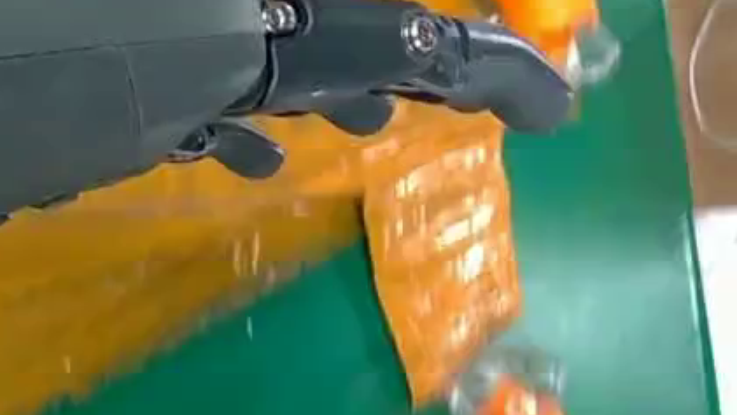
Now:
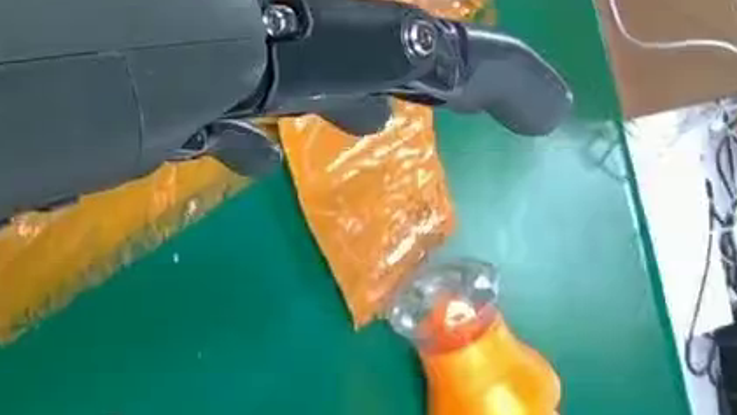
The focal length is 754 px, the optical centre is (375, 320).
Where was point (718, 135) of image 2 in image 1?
out of view
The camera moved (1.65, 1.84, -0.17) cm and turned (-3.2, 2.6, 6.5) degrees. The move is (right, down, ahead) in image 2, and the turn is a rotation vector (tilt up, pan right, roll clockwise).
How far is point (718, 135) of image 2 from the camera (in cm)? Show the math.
Same point in image 1: out of view, so can't triangulate
Depth ≈ 93.1 cm
